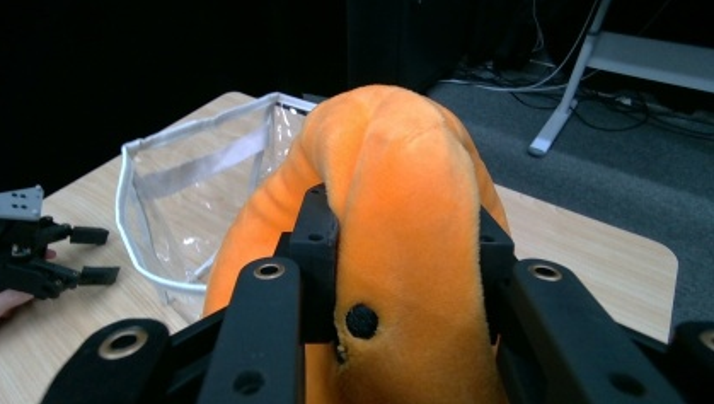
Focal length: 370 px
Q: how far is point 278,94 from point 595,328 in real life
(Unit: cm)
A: Close to 42.1 cm.
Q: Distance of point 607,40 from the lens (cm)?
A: About 143.6 cm from the camera.
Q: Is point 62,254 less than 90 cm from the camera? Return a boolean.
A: True
